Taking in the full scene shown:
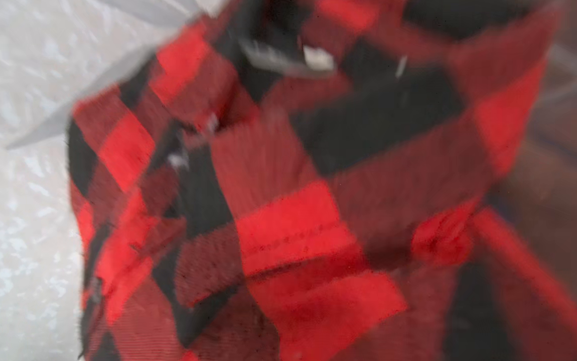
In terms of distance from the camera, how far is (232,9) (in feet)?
0.56

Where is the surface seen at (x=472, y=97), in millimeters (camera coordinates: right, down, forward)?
(46, -19, 94)

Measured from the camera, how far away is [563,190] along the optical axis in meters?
0.13

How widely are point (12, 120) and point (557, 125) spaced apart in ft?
1.15

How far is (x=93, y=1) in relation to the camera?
10.75 inches

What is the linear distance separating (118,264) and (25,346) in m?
0.28

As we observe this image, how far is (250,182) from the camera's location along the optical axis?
107mm

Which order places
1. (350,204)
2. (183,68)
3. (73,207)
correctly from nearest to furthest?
(350,204)
(183,68)
(73,207)

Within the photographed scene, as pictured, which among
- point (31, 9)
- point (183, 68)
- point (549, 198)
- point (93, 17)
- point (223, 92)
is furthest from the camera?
point (93, 17)

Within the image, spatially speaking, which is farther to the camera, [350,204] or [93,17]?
[93,17]

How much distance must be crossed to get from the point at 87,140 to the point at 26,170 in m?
0.11

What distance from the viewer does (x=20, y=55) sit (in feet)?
0.82

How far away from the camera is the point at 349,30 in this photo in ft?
0.47

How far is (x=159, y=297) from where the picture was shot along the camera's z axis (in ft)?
0.41

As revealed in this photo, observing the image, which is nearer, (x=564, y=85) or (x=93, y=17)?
(x=564, y=85)

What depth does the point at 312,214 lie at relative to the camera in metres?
0.10

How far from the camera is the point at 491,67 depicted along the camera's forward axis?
94 mm

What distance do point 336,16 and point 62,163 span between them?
26.7 centimetres

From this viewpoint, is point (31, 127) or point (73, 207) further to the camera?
point (31, 127)

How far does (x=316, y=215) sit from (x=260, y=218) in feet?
0.06

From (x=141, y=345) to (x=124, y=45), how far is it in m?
0.26

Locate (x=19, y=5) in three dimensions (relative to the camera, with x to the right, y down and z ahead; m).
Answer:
(-0.198, -0.119, 0.243)

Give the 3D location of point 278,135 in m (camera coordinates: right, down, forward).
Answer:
(-0.004, -0.012, 0.104)
